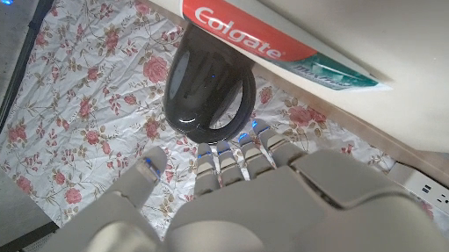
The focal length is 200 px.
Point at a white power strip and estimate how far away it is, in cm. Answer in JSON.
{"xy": [430, 193], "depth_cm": 44.5}
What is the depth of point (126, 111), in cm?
68.0
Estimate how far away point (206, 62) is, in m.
0.371
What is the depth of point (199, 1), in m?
0.143
